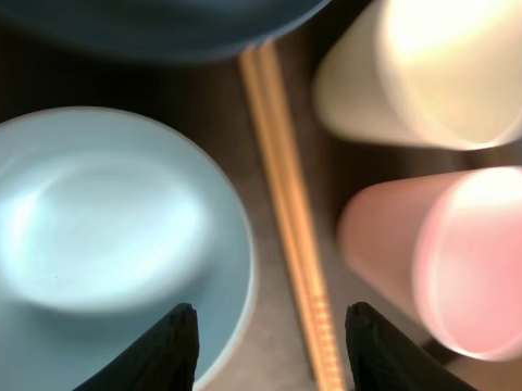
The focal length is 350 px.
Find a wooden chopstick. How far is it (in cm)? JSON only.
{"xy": [260, 66], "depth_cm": 18.4}
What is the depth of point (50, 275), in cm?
16.4
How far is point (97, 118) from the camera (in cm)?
14.1
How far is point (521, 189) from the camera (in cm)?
13.6
